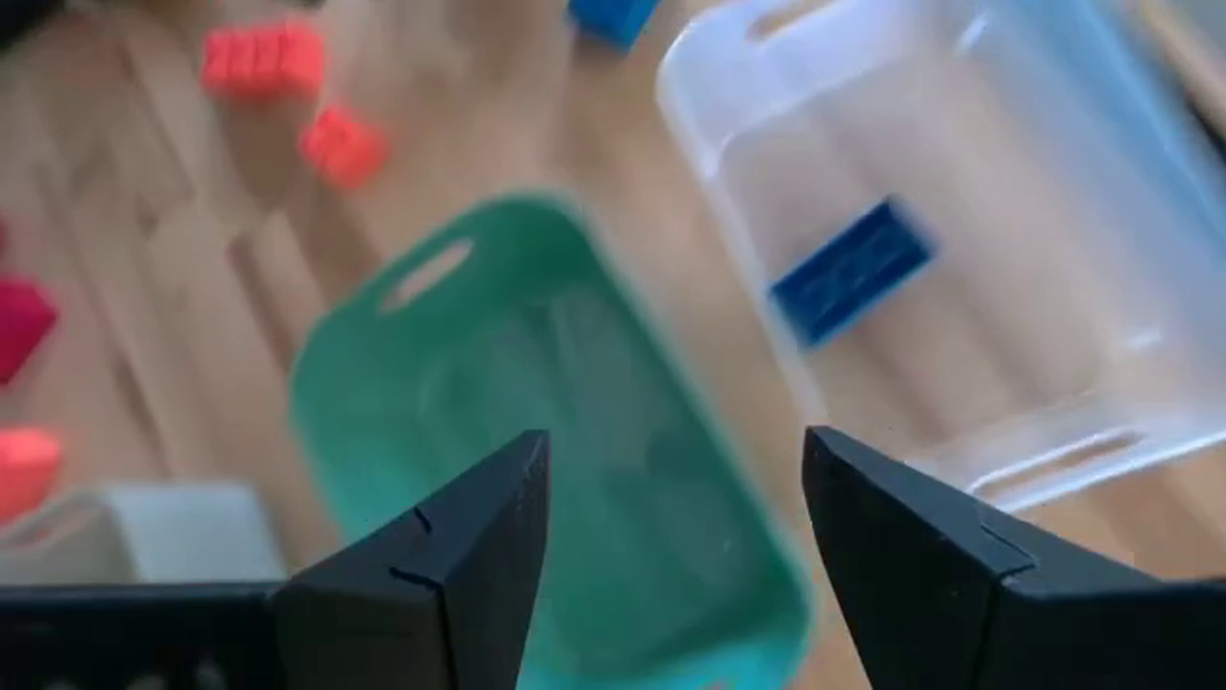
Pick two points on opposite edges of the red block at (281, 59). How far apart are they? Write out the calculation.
Physical span ~ 6.9 cm
Endpoints: (204, 59), (324, 59)
Span in the image = 324 - 204 = 120 px
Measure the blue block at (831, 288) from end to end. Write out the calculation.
Physical span ~ 6.4 cm
Endpoints: (789, 323), (910, 226)
Span in the image = sqrt((910 - 789)**2 + (323 - 226)**2) = 155 px
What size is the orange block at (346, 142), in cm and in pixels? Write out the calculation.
Physical span ~ 3.4 cm
Endpoints: (322, 173), (363, 123)
Span in the image = sqrt((363 - 322)**2 + (173 - 123)**2) = 65 px
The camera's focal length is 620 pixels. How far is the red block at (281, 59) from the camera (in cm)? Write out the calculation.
Distance from the camera = focal length * physical span / span in the image = 620 * 6.9 / 120 = 35.6 cm
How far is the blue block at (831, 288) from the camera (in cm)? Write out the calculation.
Distance from the camera = focal length * physical span / span in the image = 620 * 6.4 / 155 = 25.6 cm
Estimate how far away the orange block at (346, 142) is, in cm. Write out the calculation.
Distance from the camera = focal length * physical span / span in the image = 620 * 3.4 / 65 = 32.4 cm
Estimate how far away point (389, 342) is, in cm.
28.5
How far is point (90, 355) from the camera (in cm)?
37.7
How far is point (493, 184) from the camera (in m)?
0.327
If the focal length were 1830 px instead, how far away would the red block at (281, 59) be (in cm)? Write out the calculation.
Distance from the camera = focal length * physical span / span in the image = 1830 * 6.9 / 120 = 105.2 cm
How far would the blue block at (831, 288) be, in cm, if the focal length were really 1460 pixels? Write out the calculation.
Distance from the camera = focal length * physical span / span in the image = 1460 * 6.4 / 155 = 60.3 cm
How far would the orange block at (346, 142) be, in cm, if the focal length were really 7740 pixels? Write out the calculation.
Distance from the camera = focal length * physical span / span in the image = 7740 * 3.4 / 65 = 404.9 cm
